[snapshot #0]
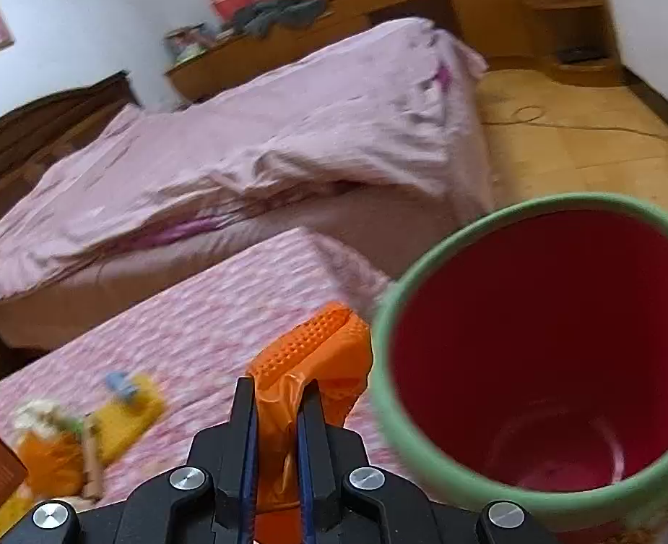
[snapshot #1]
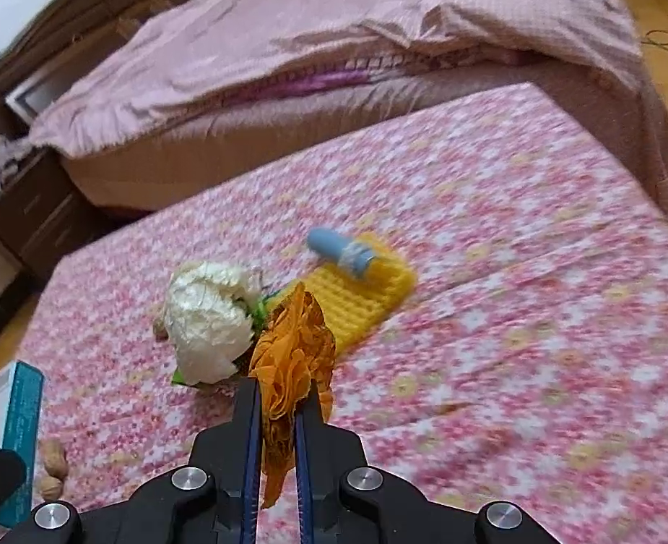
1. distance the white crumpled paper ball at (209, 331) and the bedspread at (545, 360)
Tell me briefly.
Approximately 16.3 cm.
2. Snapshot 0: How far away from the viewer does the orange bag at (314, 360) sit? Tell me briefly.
Roughly 12.0 cm from the viewpoint.
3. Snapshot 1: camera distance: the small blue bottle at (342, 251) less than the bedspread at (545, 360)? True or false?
False.
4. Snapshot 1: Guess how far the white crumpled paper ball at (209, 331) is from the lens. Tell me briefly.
I'd estimate 21.2 cm.
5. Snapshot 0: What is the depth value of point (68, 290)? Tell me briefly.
It's roughly 113.3 cm from the lens.
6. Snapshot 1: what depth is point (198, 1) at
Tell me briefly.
That's 203.6 cm.
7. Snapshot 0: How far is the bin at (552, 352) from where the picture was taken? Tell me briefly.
Depth: 39.2 cm.
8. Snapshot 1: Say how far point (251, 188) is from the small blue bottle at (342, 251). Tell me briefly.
Looks like 18.5 cm.
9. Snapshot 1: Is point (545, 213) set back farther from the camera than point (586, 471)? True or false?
True.
